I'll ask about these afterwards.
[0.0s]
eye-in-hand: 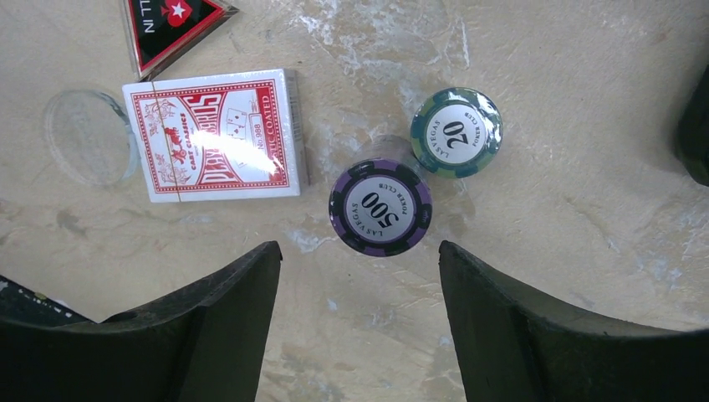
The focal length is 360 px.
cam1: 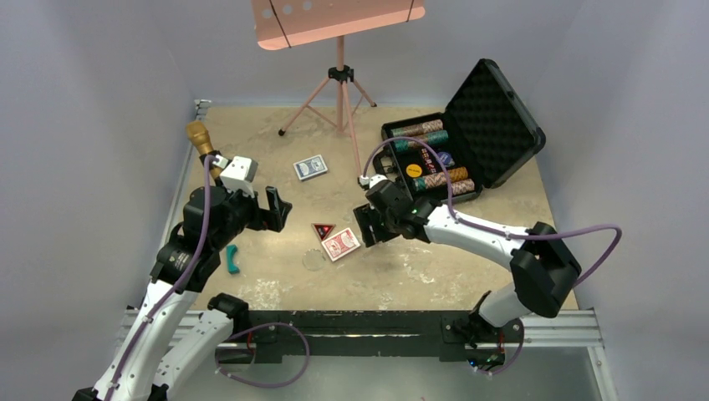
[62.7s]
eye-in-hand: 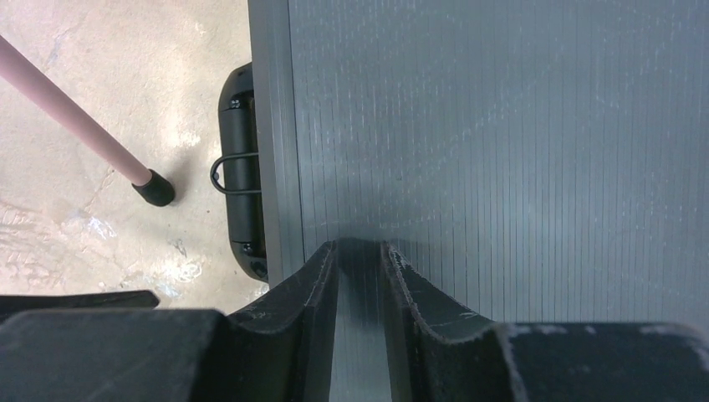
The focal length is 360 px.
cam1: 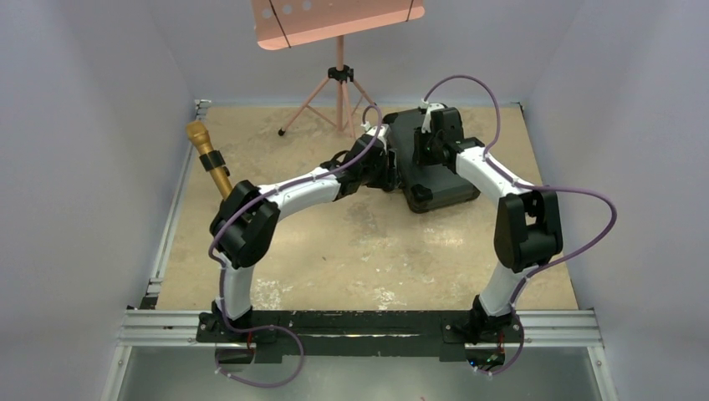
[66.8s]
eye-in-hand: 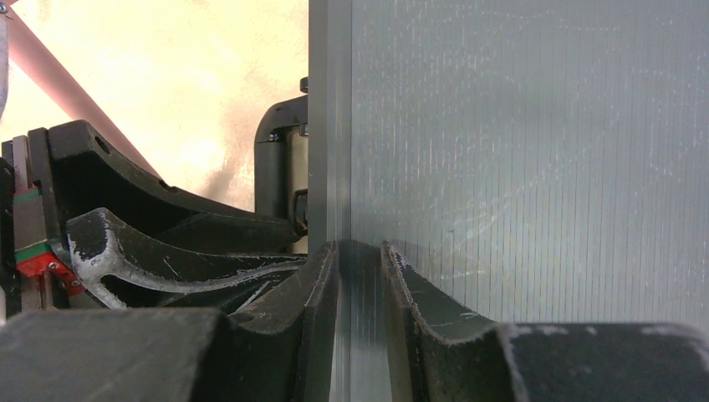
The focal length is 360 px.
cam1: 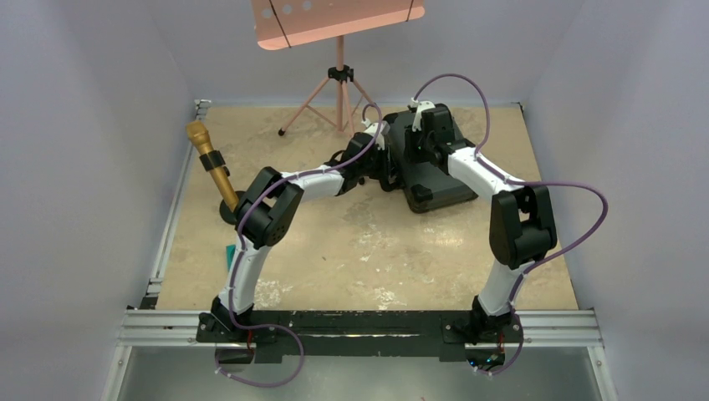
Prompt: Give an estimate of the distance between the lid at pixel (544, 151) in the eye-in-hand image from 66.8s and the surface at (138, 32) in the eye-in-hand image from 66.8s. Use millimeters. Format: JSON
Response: {"estimate_mm": 287}

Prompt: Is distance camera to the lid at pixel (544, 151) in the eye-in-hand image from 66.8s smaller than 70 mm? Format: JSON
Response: {"estimate": false}

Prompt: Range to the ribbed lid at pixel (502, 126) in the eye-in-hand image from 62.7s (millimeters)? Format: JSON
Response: {"estimate_mm": 142}

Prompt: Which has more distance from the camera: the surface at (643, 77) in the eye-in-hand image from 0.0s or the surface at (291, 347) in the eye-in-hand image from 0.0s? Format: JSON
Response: {"estimate": "surface at (291, 347) in the eye-in-hand image from 0.0s"}

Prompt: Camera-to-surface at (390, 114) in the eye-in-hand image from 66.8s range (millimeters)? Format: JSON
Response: {"estimate_mm": 147}

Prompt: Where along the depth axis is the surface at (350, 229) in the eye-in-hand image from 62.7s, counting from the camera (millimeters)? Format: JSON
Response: {"estimate_mm": 150}

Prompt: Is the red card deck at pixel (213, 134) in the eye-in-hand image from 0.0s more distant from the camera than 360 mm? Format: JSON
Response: {"estimate": false}

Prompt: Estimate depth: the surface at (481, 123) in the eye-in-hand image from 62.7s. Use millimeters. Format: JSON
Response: {"estimate_mm": 143}

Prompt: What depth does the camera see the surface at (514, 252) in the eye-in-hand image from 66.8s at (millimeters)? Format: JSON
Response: {"estimate_mm": 144}

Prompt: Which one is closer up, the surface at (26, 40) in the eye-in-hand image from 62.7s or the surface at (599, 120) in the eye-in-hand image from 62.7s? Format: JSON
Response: {"estimate": "surface at (599, 120) in the eye-in-hand image from 62.7s"}

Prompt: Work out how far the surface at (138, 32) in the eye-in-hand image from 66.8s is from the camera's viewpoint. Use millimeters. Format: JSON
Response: {"estimate_mm": 265}

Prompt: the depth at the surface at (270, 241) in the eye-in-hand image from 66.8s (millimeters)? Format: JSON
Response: {"estimate_mm": 199}

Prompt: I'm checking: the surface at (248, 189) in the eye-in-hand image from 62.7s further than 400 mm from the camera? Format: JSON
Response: {"estimate": false}

